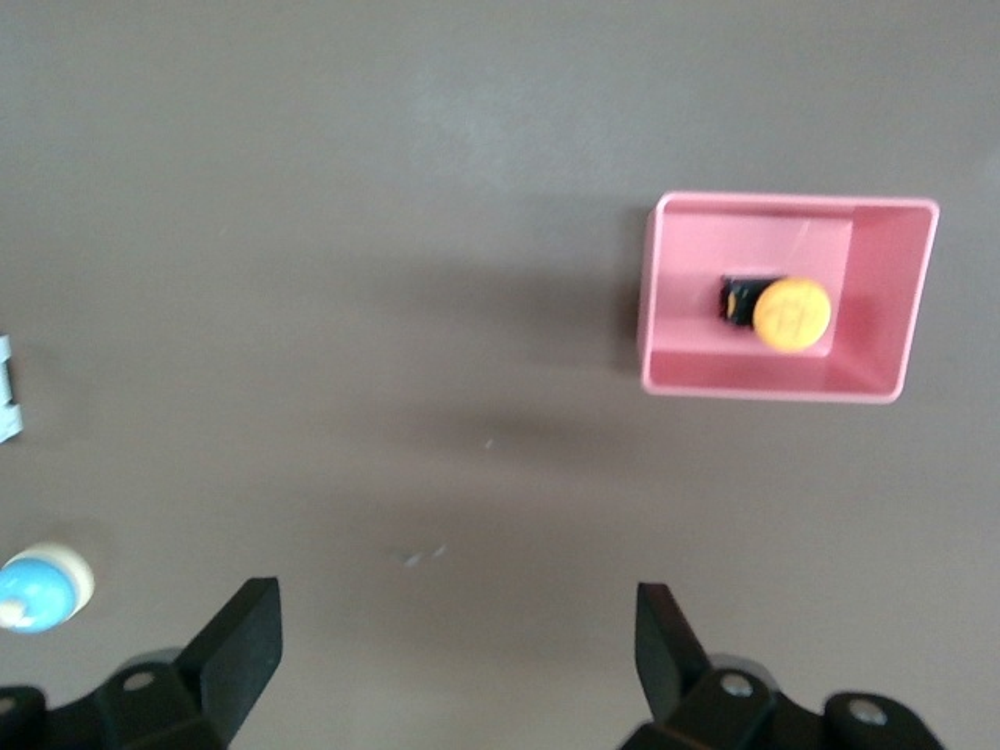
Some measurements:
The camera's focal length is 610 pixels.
Along the line the hand is pointing, how far ahead of the fingertips does the yellow button at pixel <791, 314> lie? In cm, please. -> 16.0 centimetres
Say whether the arm needs to shift left or right to align with the yellow button at pixel <791, 314>. -> right
